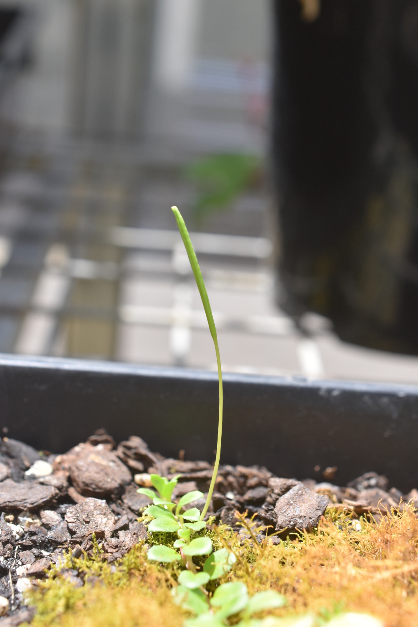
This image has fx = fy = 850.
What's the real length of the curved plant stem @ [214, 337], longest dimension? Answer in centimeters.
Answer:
6.1 centimeters
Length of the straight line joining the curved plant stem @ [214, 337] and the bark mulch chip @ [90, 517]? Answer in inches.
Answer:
2.0 inches
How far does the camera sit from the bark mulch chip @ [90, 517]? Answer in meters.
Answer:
0.190 meters
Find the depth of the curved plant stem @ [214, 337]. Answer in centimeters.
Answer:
17.4 centimeters
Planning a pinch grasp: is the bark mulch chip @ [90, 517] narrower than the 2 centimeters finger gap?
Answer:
Yes
